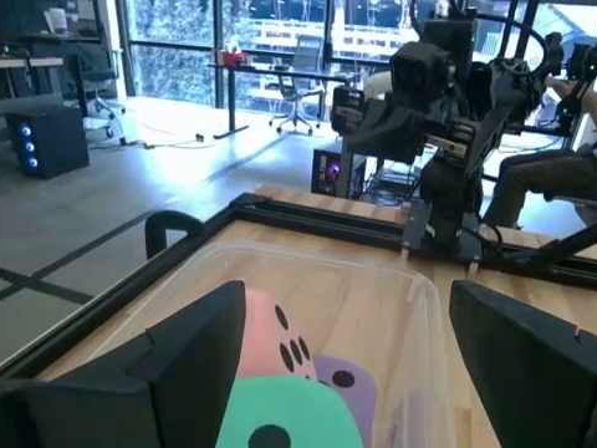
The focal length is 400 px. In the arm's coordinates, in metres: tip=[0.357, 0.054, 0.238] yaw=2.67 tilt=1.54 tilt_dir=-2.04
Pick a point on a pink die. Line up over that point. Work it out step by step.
Pink die: at (274, 352)
Spot straight below the gripper: below the image
Offset right in the image ~ -0.028 m
Offset up in the image ~ 0.077 m
Image right, in the arm's axes = (cos(yaw), sin(yaw)) = (cos(2.67), sin(2.67)) = (-0.891, 0.454)
Image up, in the arm's axes = (-sin(yaw), cos(yaw)) = (-0.454, -0.891)
Move = offset right * image right + offset up * image up = -0.028 * (-0.891, 0.454) + 0.077 * (-0.454, -0.891) = (-0.010, -0.081) m
Goal = tip + move = (0.357, 0.054) + (-0.010, -0.081) = (0.347, -0.027) m
Length of the move = sqrt((-0.010)**2 + (-0.081)**2) = 0.082 m
Lined up before the move (within 0.02 m)? 0.082 >= 0.02, so no
